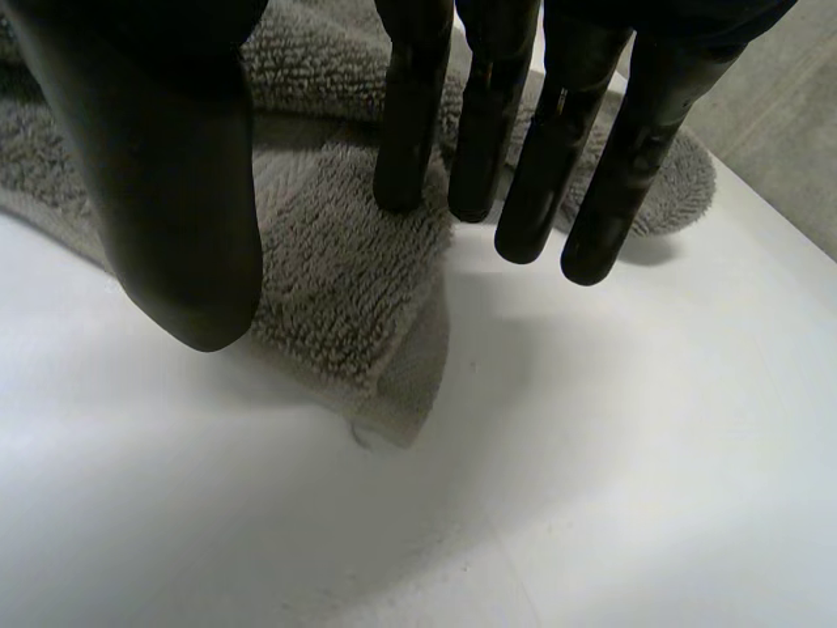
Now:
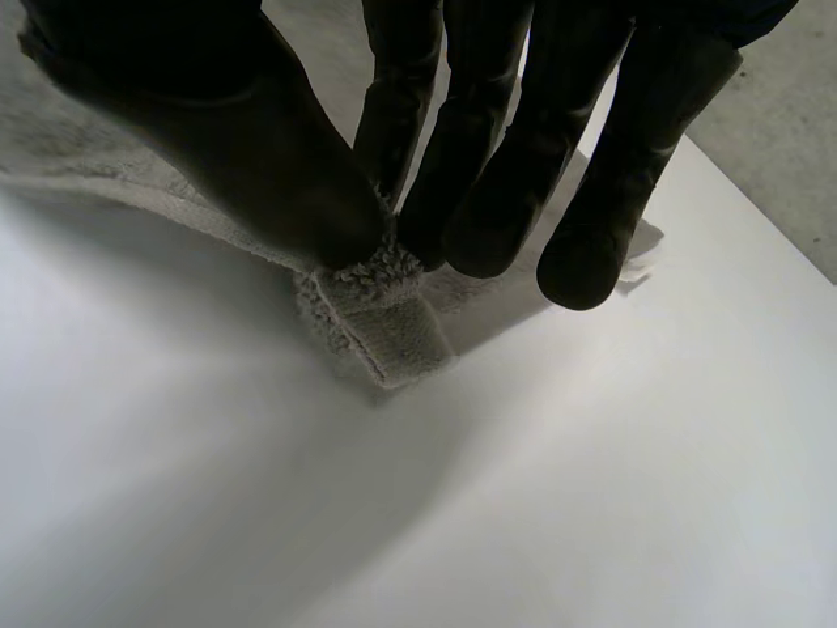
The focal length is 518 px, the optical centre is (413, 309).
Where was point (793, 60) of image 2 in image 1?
out of view
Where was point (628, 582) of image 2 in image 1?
out of view
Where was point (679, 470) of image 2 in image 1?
out of view
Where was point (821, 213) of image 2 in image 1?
out of view
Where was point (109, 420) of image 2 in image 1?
out of view
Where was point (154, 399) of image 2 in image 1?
out of view
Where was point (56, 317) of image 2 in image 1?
out of view
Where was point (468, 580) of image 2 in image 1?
out of view
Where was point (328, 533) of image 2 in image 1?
out of view
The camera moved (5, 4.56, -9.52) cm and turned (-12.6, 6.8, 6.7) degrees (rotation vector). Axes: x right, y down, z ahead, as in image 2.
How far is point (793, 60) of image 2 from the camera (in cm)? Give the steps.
In image 1: out of view, so can't triangulate
Depth ≈ 51.5 cm
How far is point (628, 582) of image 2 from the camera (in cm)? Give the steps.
In image 1: out of view, so can't triangulate
Depth ≈ 20.6 cm
